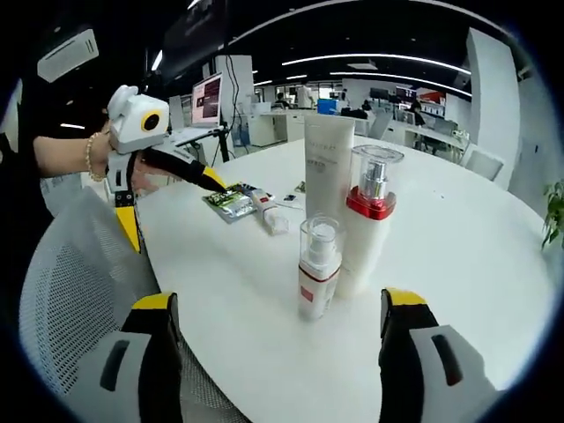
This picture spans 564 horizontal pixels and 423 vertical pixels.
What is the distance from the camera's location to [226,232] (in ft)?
1.07

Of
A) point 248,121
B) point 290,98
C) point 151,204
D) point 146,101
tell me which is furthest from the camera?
point 290,98

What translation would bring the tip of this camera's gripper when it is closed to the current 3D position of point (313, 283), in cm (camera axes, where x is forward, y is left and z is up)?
(1.4, -1.6, -0.2)

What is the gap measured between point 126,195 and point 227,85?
15.734ft

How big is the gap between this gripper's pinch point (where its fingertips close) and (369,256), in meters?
0.08

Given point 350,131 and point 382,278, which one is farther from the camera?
point 382,278

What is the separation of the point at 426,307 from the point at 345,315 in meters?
0.13

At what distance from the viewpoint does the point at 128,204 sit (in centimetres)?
14.6

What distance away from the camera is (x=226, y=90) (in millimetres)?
3683

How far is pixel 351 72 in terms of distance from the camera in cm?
415.3

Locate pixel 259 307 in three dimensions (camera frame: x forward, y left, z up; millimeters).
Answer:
(200, 23, -113)

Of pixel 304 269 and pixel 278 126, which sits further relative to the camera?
pixel 278 126

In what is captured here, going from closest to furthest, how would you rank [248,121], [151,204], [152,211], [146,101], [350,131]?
[350,131] < [146,101] < [152,211] < [151,204] < [248,121]

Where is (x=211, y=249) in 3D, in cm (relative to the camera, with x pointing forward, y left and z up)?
(29.0, 11.1, -6.1)

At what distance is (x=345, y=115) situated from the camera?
237.3 centimetres

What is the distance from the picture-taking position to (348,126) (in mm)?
127

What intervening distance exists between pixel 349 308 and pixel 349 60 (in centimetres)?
606.5

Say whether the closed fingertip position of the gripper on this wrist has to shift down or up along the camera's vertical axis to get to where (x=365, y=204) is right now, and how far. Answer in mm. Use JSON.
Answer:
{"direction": "up", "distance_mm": 61}

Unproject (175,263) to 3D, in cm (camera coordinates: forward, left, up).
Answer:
(26.4, 16.9, -8.4)

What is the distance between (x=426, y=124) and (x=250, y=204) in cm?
371.5

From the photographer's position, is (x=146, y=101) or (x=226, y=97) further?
(x=226, y=97)

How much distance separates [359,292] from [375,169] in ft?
0.49

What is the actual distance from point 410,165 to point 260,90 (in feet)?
18.86

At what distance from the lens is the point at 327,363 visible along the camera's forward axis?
135 mm

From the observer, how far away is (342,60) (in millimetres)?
3883

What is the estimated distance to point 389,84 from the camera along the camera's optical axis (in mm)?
3787

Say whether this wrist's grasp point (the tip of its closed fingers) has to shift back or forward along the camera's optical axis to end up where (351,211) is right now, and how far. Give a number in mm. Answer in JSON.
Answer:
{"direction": "forward", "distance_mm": 19}
